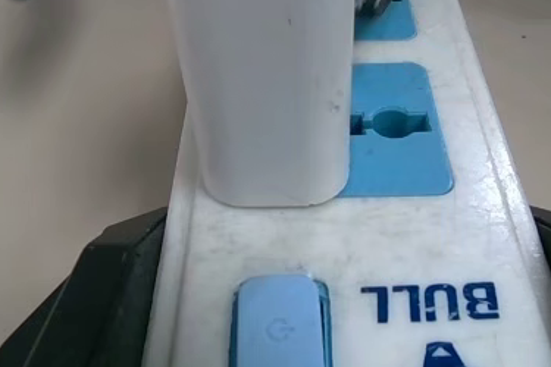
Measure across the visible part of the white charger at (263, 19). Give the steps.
True size ≈ 2.1 cm
Edges: (172, 19), (353, 19)
Size in the image = 353 - 172 = 181 px
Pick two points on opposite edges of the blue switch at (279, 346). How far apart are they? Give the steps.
True size ≈ 1.1 cm
Edges: (233, 349), (323, 344)
Size in the image = √((323 - 233)² + (349 - 344)²) = 90 px
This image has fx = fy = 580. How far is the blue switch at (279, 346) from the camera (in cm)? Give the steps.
Depth = focal length · true size / size in the image = 580 · 1.1 / 90 = 7.1 cm
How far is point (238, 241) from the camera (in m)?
0.08
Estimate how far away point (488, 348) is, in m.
0.07
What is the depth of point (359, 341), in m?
0.07
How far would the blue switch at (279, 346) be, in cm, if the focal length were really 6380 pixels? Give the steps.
Depth = focal length · true size / size in the image = 6380 · 1.1 / 90 = 78.0 cm
